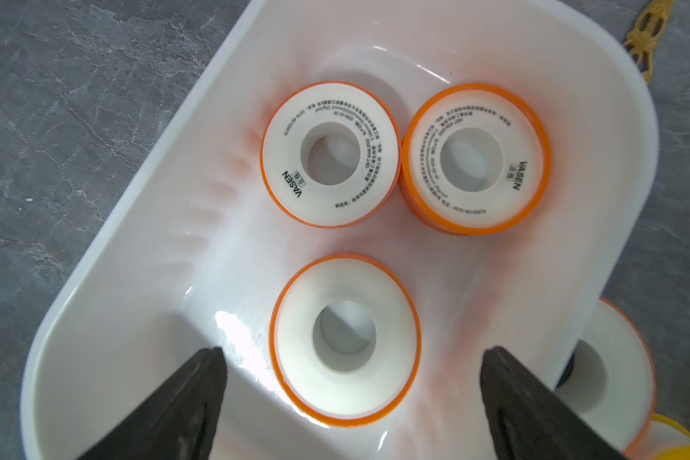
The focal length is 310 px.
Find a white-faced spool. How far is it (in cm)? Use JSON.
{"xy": [475, 151], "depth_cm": 16.3}
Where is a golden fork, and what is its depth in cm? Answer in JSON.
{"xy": [640, 43], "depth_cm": 17.7}
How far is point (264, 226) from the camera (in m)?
0.18
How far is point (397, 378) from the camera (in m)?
0.14
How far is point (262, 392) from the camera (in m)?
0.17
